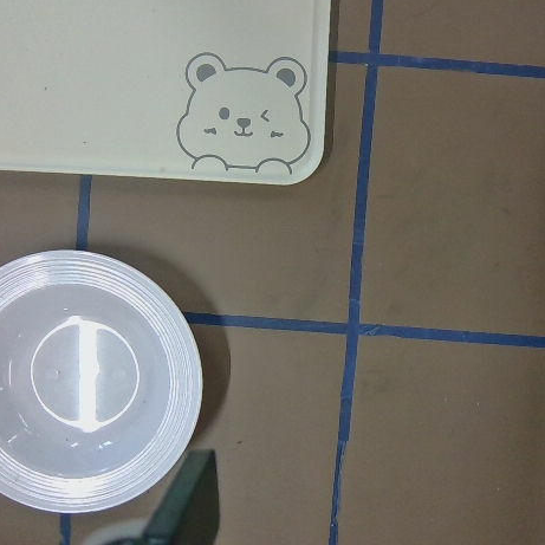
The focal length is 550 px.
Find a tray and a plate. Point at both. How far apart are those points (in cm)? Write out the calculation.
Tray: at (102, 60), depth ≈ 47.7 cm
Plate: at (76, 380), depth ≈ 48.5 cm
Offset in the image plane ≈ 28.3 cm
Depth offset = 48.5 − 47.7 = 0.8 cm
Total distance = √(offset in the image plane² + depth offset²) = √(28.3² + 0.8²) = 28.3 cm
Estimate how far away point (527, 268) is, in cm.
49.3
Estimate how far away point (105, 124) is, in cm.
48.0
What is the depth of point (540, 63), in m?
0.485
